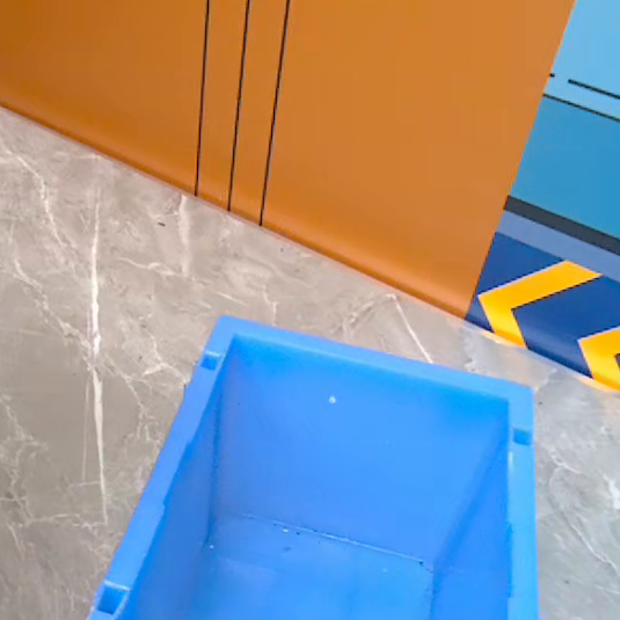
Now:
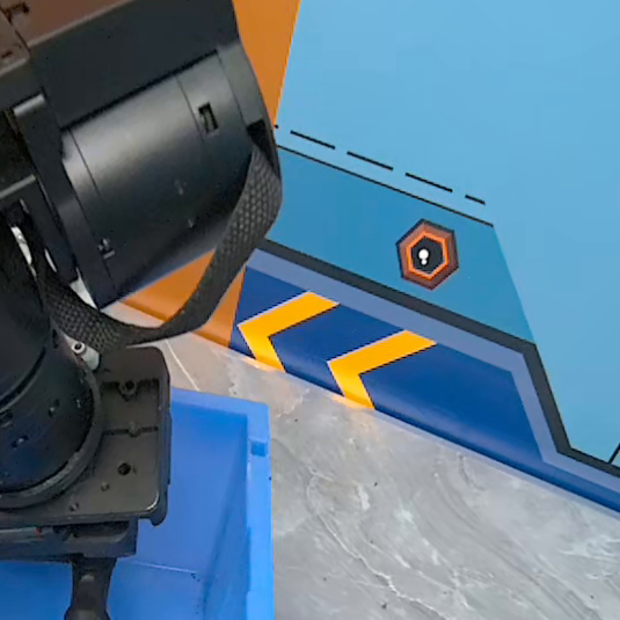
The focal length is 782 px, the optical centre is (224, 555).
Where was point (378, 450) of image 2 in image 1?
out of view
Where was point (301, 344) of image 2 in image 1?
[550, 319]
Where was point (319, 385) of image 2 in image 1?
[567, 366]
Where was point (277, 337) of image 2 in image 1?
[522, 311]
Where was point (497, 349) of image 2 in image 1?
out of view
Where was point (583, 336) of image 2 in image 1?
out of view
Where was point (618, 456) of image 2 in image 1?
out of view
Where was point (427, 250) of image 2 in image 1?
out of view
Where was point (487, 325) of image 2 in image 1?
out of view
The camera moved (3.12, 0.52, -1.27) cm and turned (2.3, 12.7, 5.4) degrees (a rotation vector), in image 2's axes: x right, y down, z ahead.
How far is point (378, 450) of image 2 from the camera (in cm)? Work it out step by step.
Same point in image 1: out of view, so can't triangulate
Estimated depth: about 59.1 cm
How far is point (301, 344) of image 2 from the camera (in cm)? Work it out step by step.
Same point in image 1: (550, 319)
Lens distortion: small, but non-square pixels can throw off triangulation
Estimated depth: about 65.9 cm
